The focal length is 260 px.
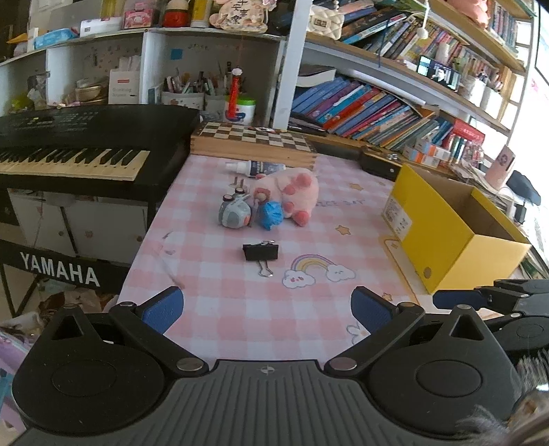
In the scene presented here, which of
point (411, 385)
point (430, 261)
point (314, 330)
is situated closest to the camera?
point (411, 385)

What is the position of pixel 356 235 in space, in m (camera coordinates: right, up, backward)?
(0.135, -0.021, -0.417)

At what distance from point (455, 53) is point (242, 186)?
2.904ft

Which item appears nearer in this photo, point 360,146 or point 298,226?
point 298,226

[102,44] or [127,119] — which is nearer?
[127,119]

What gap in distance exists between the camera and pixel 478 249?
0.28 meters

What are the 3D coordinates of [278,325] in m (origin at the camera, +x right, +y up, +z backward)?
(0.004, -0.106, -0.255)

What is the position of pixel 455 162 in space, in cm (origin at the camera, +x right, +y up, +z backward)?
(69.4, 23.2, -80.4)

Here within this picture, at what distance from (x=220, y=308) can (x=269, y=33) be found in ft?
2.26

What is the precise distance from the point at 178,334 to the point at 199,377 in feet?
0.65

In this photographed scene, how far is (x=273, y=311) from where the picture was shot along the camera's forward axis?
0.884 ft

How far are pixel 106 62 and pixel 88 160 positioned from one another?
640mm

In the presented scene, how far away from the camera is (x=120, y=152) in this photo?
0.47 meters

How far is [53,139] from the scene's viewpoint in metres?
0.45

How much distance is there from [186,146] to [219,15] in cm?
34.2

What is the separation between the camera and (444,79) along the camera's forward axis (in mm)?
607

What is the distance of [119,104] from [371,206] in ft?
2.38

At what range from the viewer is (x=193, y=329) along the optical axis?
0.23 m

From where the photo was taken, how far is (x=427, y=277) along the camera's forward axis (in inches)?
13.46

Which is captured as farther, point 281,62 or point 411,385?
point 281,62

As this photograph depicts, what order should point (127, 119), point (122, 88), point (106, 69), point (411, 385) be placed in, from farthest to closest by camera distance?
point (106, 69)
point (122, 88)
point (127, 119)
point (411, 385)

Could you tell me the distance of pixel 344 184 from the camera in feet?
1.89

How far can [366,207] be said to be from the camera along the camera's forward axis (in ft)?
1.67
